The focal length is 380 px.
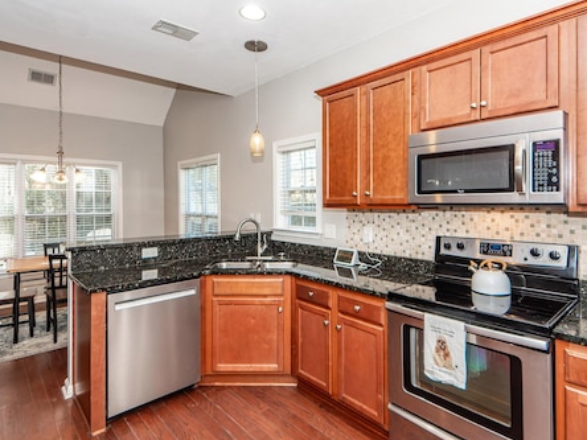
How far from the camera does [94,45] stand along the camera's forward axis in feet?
10.9

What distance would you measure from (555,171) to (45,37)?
3.64 metres

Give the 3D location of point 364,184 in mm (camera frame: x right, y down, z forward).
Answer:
(494, -240, 2632)

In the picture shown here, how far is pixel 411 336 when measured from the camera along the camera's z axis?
1979 millimetres

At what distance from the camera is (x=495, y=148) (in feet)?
6.32

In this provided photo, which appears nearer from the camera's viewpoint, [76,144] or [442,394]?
[442,394]

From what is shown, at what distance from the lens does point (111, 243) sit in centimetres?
311

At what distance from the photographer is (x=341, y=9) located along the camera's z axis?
2693mm

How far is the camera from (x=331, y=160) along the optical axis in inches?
114

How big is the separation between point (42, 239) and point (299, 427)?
5.37 m

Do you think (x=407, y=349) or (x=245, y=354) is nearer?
(x=407, y=349)

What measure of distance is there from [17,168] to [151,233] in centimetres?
206

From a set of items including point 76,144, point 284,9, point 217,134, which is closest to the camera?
point 284,9

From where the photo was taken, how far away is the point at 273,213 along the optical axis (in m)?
4.08

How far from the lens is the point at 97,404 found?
7.94ft

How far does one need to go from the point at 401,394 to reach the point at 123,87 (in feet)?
19.6

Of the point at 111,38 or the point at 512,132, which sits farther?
the point at 111,38

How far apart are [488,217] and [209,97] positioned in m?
4.21

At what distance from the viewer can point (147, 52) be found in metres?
3.44

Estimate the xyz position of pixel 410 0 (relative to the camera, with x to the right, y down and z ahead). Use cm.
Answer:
(78, -143, 255)

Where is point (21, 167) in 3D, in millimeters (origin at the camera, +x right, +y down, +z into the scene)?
(-3885, -741, 5863)

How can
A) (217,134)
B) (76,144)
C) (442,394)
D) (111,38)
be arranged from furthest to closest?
(76,144)
(217,134)
(111,38)
(442,394)

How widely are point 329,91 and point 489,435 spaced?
2383 mm
